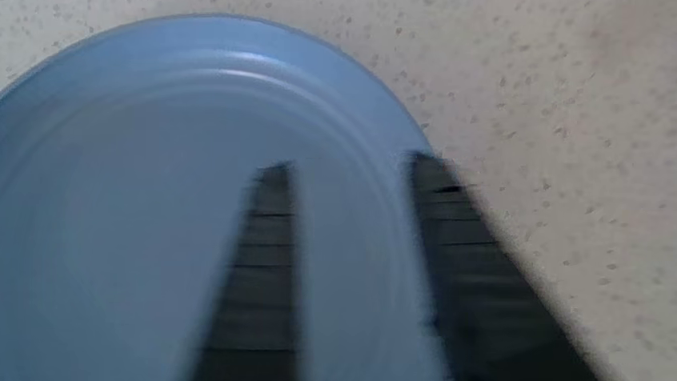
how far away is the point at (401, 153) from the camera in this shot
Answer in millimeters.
194
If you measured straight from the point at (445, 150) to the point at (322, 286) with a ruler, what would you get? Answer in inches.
2.8
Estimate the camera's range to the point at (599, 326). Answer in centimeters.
17.9
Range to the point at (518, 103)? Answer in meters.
0.210
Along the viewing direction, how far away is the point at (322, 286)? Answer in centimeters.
18.4
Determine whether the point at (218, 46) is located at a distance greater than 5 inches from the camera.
yes
